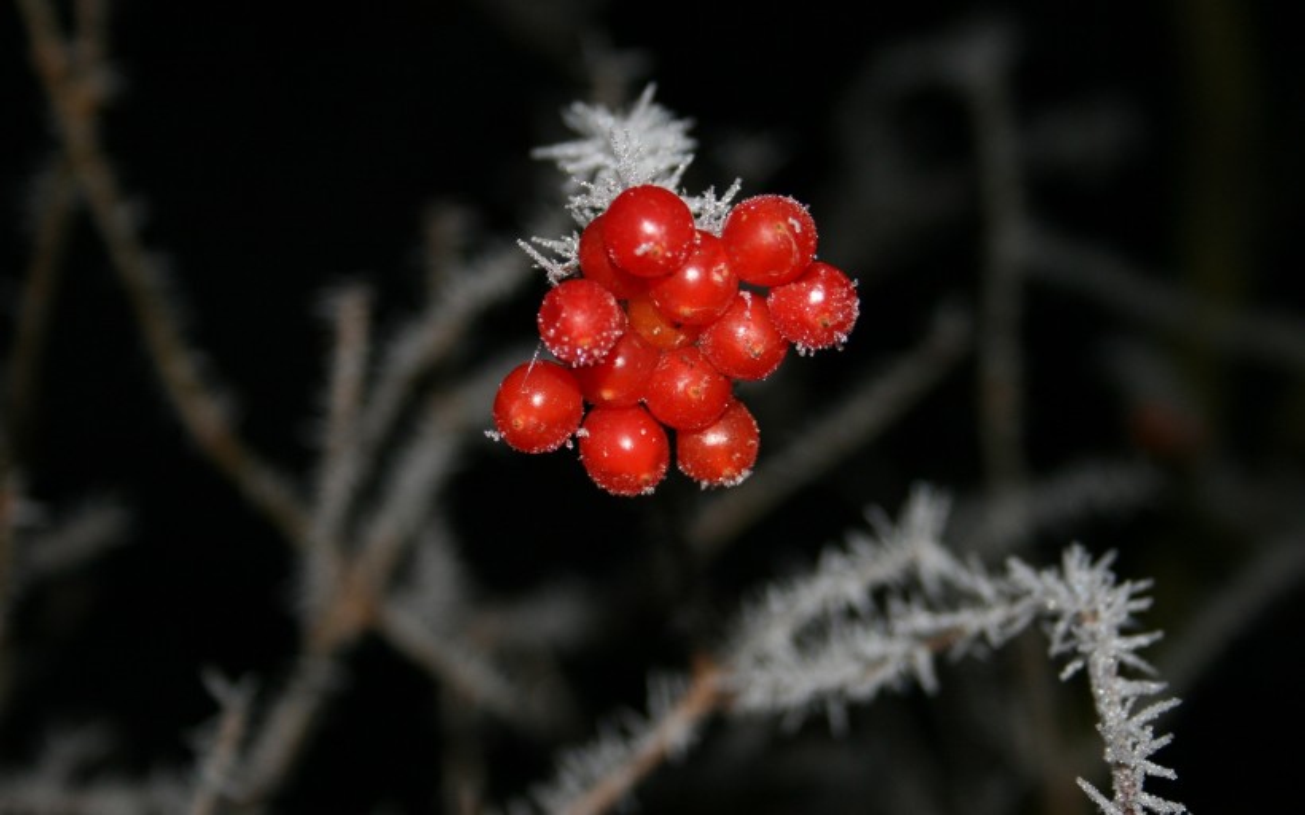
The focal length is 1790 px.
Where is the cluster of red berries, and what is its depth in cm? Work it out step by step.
Location: (672, 338)
Endpoints: (516, 449), (812, 226)
Apparent size = √((812 - 516)² + (449 - 226)²) = 371 px
Real size ≈ 3.4 cm
Distance = focal length × real size / apparent size = 1790 × 3.4 / 371 = 16.4 cm
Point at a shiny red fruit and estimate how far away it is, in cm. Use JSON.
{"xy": [648, 230], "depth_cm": 15.6}
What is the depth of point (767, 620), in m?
0.216
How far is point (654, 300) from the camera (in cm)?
16.5
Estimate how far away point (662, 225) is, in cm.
15.6
